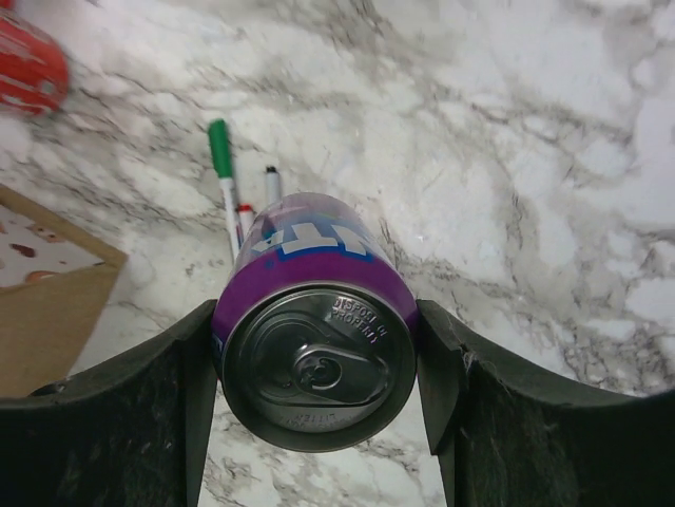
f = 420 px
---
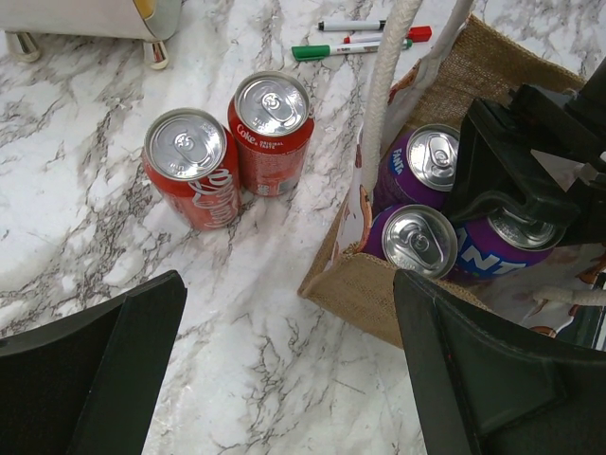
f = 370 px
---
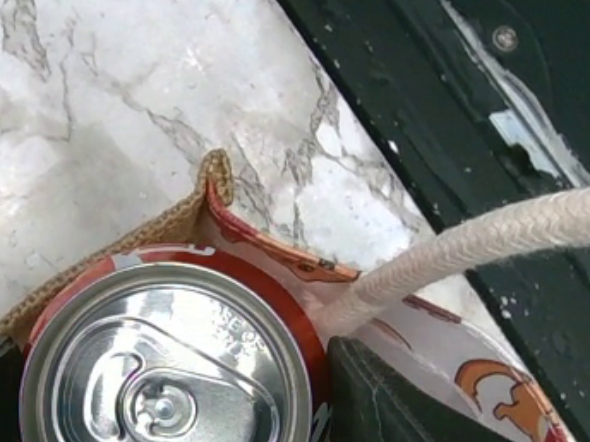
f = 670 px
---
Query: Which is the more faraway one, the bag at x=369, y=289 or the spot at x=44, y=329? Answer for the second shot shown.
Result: bag at x=369, y=289
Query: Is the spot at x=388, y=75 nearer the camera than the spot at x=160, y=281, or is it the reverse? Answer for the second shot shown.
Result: spot at x=160, y=281
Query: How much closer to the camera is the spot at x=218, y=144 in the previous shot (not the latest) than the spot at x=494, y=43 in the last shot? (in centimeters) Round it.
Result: 9
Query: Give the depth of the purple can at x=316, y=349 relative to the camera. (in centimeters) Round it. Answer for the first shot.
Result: 11
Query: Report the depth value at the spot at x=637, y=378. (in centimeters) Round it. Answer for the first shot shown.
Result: 34
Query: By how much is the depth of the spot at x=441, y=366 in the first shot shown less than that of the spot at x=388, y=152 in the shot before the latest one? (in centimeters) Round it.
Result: 19
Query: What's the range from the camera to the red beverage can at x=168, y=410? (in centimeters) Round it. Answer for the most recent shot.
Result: 12
